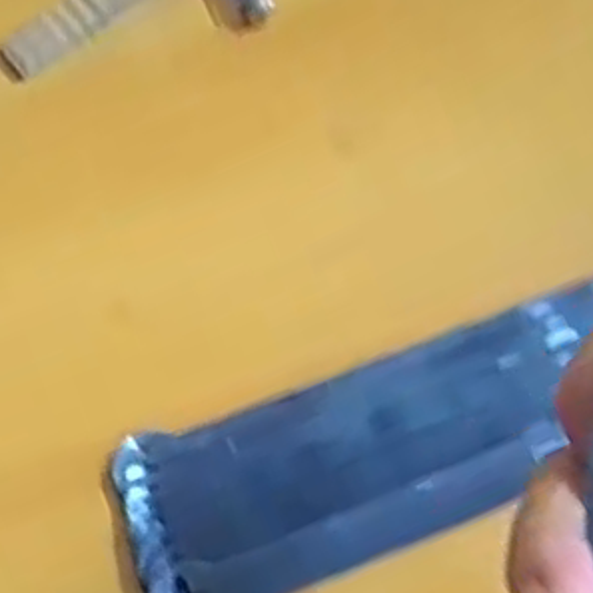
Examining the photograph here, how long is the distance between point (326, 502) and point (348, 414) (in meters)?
0.030

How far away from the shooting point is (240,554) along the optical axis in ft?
1.211

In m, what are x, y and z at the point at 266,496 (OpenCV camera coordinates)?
(-0.010, 0.066, 0.375)

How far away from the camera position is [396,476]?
1.235ft

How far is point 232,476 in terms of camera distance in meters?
0.377

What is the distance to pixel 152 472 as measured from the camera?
0.378m

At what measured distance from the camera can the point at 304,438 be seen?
0.381m

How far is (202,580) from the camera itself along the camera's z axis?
365 millimetres

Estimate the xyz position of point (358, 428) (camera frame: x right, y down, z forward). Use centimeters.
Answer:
(2.0, 4.4, 38.1)

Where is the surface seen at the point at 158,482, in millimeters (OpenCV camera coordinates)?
(-46, 62, 375)

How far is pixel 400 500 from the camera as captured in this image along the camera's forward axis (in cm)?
37.5

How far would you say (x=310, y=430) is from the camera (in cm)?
38.2

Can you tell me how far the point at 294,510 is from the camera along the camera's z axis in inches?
14.74
